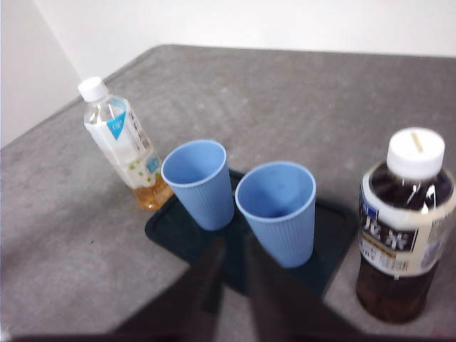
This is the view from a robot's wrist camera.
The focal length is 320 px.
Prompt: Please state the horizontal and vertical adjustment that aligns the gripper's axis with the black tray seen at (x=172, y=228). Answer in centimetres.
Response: You'd move 9 cm to the left and 18 cm down.

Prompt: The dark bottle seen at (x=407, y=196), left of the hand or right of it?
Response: I'm going with right.

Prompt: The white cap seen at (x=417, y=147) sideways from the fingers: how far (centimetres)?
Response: Should be 11 cm to the right.

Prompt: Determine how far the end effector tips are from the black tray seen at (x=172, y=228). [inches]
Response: It measures 14 in.

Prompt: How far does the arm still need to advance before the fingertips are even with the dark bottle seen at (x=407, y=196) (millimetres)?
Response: Around 84 mm forward.

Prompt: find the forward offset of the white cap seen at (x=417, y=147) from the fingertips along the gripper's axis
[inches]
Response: Close to 3 in.

